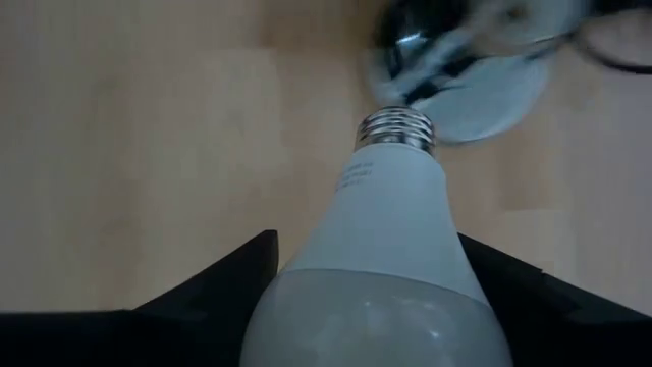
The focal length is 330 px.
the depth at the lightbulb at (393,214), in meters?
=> 0.073
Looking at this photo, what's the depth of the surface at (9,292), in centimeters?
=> 18.0
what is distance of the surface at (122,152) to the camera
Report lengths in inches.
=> 7.3
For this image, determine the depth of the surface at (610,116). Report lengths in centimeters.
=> 20.6
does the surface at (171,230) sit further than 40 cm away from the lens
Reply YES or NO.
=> NO
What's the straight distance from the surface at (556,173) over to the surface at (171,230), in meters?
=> 0.233
